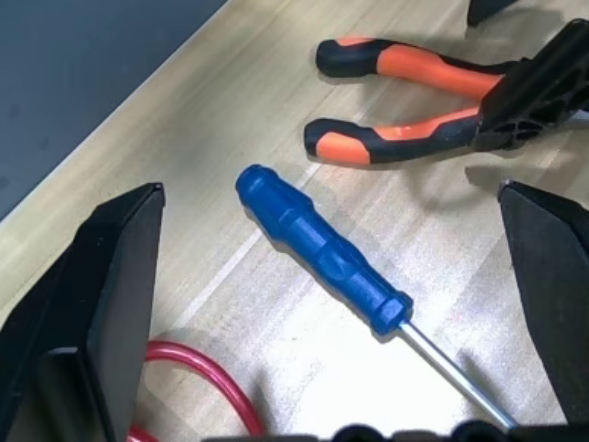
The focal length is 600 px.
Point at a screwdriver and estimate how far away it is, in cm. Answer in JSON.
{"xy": [283, 209], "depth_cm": 23.7}
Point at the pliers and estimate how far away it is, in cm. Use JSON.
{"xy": [338, 140], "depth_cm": 25.9}
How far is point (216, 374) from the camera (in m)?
0.222
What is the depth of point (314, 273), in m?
0.243
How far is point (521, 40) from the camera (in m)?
0.282
